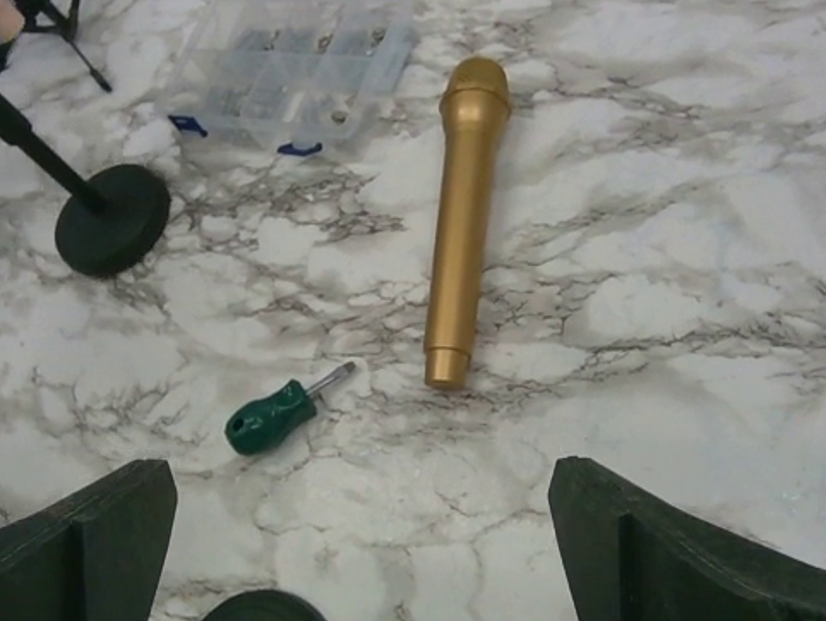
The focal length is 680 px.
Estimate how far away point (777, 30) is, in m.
0.44
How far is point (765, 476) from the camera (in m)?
0.35
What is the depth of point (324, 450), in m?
0.45
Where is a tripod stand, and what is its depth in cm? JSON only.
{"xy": [35, 0], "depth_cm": 65.8}
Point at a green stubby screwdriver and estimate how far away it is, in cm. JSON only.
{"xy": [259, 426], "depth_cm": 43.6}
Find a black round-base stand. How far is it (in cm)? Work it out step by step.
Position in the image: (103, 244)
Endpoints: (70, 265), (157, 177)
Apparent size = √((157 - 70)² + (265 - 177)²) = 124 px
Physical size ≈ 10.5 cm
Depth = focal length · physical size / apparent size = 680 · 10.5 / 124 = 57.6 cm
